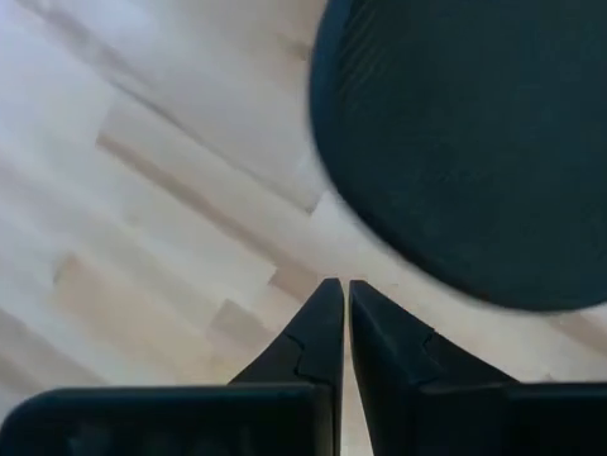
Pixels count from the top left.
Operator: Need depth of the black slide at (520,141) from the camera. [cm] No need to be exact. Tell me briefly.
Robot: Along the camera's viewing axis, the black slide at (520,141) is 23 centimetres out.
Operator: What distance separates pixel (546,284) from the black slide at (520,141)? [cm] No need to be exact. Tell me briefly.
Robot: The distance separating pixel (546,284) and the black slide at (520,141) is roughly 9 centimetres.
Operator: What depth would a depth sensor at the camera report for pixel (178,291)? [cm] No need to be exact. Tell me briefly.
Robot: The distance from the camera to pixel (178,291) is 31 centimetres.
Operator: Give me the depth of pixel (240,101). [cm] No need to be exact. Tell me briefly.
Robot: Along the camera's viewing axis, pixel (240,101) is 26 centimetres out.
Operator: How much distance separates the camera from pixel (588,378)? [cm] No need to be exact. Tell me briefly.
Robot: The z-distance from the camera to pixel (588,378) is 25 centimetres.
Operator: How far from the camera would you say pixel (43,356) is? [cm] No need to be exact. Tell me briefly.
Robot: Measured from the camera, pixel (43,356) is 36 centimetres away.
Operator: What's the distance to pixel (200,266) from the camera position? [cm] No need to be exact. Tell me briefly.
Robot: The depth of pixel (200,266) is 30 centimetres.
